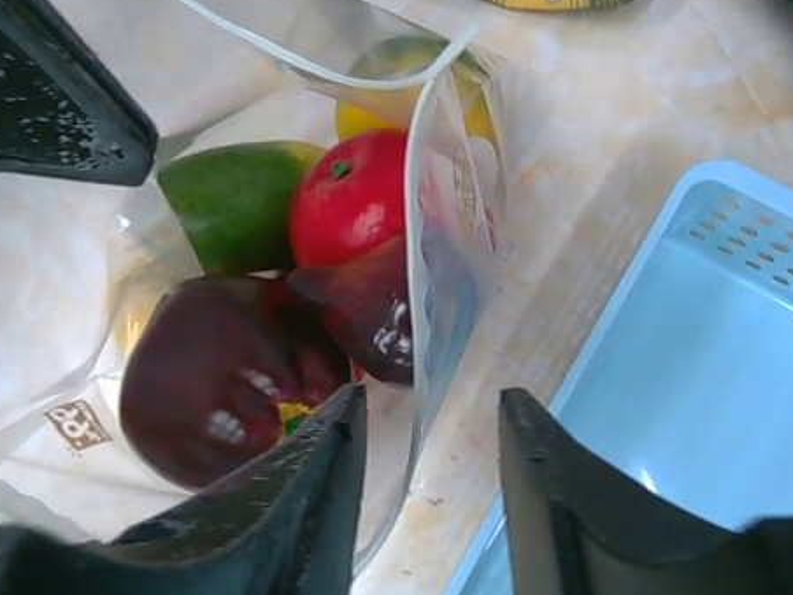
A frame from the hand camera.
sideways offset of the red fruit near <234, 358> from fingertips ... Left 5.8 cm.
sideways offset of the light-blue basket near <779, 362> from fingertips ... Right 16.6 cm.
the light-blue basket near <779, 362> approach-axis distance ahead of gripper ... 11.3 cm.
distance from fingertips to the dark maroon apple near <358, 297> ... 6.3 cm.
